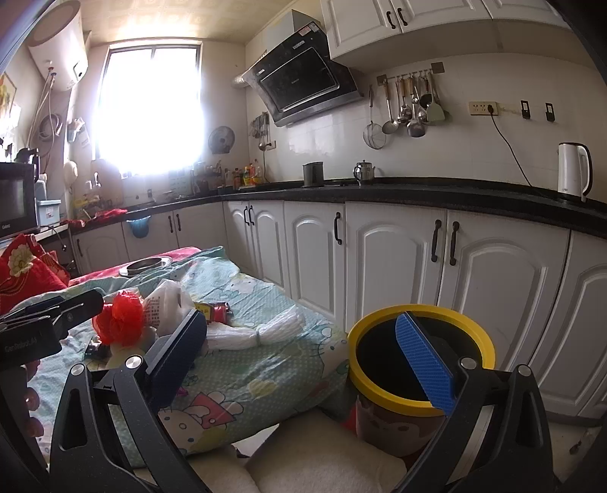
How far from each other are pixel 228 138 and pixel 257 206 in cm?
133.3

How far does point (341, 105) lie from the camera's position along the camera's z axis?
1.356m

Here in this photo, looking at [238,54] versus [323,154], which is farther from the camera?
[238,54]

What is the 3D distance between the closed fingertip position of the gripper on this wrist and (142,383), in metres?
0.093

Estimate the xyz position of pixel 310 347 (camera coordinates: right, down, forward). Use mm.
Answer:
(12, 136, 302)

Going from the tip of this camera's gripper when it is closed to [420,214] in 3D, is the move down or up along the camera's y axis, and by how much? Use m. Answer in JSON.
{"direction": "up", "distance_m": 0.143}

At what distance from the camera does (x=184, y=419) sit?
0.176 m

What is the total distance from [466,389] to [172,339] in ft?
0.360

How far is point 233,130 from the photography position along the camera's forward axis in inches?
87.87

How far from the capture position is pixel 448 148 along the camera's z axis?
940 millimetres

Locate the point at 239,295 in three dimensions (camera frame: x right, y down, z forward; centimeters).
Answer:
(-12.9, 9.6, 46.1)

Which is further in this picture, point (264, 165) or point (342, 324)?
point (264, 165)

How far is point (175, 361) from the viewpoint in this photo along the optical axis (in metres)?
0.075

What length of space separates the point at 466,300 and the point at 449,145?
0.820 meters

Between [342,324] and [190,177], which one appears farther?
[190,177]

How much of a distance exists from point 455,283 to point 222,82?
281.1cm

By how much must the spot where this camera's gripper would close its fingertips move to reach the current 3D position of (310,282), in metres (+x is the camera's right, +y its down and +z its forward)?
(0.043, 0.129, 1.028)

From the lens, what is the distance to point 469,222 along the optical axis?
1.700ft

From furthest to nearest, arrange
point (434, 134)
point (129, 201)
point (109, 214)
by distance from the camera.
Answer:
1. point (129, 201)
2. point (109, 214)
3. point (434, 134)

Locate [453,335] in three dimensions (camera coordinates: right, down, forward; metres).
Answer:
(0.313, 0.179, 0.384)

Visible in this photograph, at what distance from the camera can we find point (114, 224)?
49.17 inches

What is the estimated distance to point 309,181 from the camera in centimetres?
142.3

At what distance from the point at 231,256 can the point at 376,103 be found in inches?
62.57

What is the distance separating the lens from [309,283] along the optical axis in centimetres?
116.6

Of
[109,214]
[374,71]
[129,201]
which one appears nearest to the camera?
[374,71]

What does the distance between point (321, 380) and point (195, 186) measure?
7.291 feet

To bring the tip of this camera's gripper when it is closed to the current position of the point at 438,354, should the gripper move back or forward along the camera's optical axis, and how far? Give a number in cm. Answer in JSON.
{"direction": "back", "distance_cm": 5.8}
